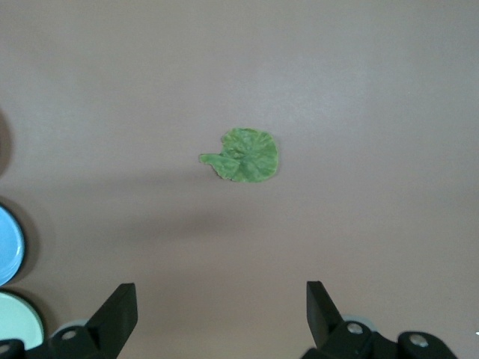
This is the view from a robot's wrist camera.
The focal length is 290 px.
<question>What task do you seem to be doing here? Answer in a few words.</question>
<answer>Picking up a leaf</answer>
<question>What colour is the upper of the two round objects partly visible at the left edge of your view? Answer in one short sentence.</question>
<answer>It is blue.</answer>
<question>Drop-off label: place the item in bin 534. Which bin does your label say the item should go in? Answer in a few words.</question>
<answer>Bin 534</answer>
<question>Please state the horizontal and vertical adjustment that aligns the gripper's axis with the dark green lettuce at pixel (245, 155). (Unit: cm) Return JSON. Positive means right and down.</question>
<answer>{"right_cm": 2.3, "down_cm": -6.3}</answer>
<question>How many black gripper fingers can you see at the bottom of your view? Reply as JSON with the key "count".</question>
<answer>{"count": 2}</answer>
